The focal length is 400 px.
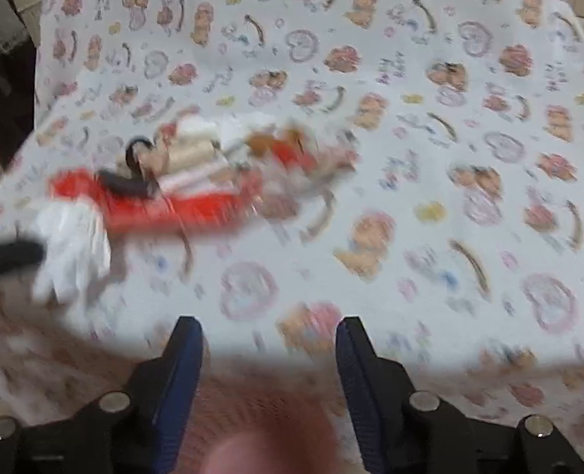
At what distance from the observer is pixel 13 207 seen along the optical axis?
298mm

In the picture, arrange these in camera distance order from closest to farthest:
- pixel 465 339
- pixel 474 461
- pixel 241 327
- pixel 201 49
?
pixel 474 461, pixel 465 339, pixel 241 327, pixel 201 49

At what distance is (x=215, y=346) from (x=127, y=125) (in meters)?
0.256

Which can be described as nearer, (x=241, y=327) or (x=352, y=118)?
(x=241, y=327)

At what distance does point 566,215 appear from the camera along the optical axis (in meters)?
0.213

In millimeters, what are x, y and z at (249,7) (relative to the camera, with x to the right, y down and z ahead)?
(-40, -232, 352)

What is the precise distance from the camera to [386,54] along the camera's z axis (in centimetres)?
33.2

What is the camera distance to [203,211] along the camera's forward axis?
0.809ft

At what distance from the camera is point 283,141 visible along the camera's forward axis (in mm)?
270

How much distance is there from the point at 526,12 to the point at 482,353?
31.0 cm

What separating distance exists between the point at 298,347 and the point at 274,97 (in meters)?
0.232

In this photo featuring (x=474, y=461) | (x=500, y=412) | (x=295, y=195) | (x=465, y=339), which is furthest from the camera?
(x=500, y=412)

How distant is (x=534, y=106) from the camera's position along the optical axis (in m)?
0.288

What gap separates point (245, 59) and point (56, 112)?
233 mm

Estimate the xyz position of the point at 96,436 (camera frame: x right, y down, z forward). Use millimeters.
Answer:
(-37, 39, 63)

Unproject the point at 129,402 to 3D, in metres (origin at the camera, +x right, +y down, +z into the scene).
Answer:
(-0.034, 0.035, 0.073)

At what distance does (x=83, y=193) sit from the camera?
24.6 cm

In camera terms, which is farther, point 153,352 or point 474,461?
point 153,352

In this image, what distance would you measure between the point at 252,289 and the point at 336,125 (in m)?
0.154

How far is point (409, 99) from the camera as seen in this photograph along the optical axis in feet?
1.020

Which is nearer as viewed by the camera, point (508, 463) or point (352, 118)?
point (508, 463)

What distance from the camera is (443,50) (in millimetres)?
315

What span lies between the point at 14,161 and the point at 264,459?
0.513m
